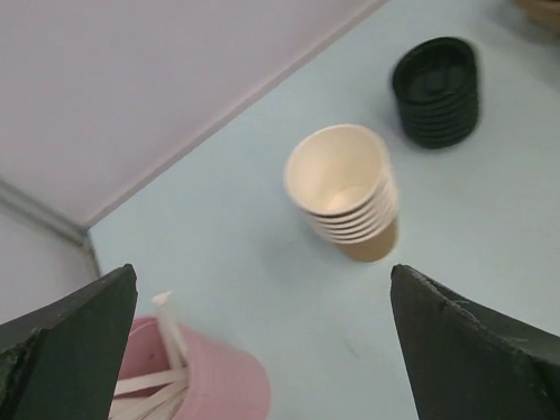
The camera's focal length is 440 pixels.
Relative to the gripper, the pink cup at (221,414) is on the left.
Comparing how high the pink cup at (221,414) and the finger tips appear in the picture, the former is lower.
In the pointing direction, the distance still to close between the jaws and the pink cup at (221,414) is 33 mm.
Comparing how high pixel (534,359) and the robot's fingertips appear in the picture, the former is lower.
